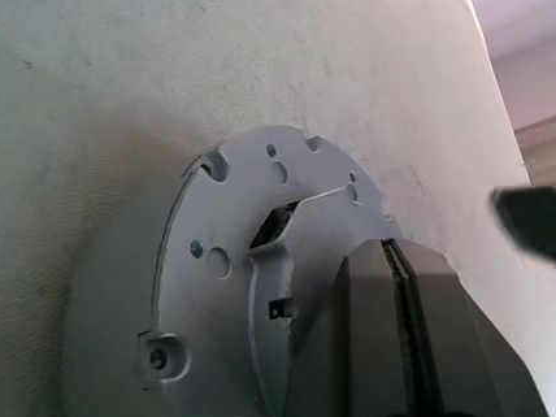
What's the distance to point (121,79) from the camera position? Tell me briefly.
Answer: Point (121,79) sits about 13.6 cm away.
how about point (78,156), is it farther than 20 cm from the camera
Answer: No
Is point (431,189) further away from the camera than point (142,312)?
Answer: Yes
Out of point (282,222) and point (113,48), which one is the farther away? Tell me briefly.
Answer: Point (113,48) lies farther out.
